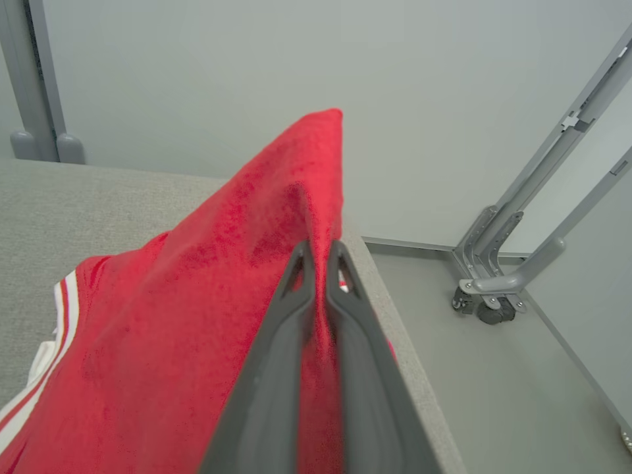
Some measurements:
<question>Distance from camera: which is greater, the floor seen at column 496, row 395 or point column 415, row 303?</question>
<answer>point column 415, row 303</answer>
